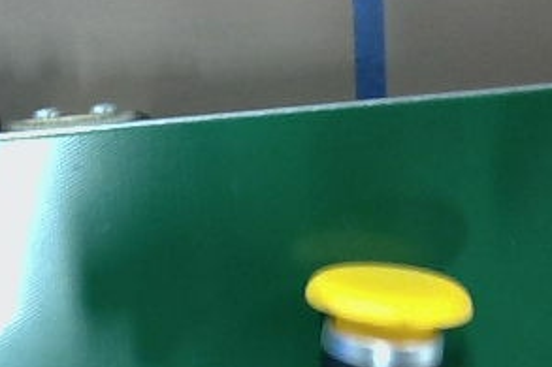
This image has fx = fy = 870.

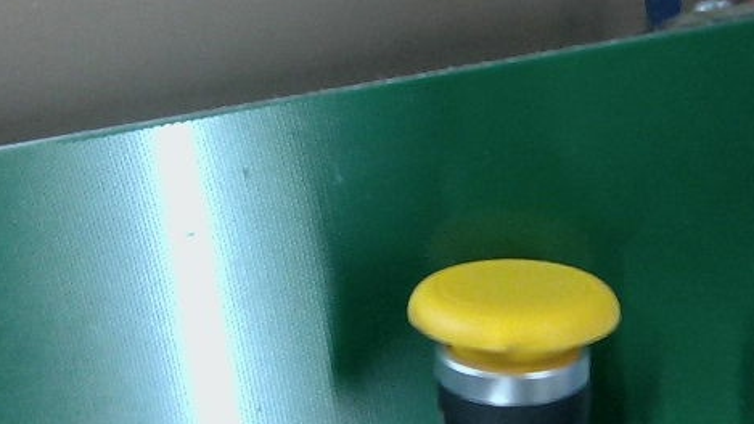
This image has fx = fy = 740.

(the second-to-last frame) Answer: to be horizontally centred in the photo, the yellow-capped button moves left.
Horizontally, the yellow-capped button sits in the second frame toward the right.
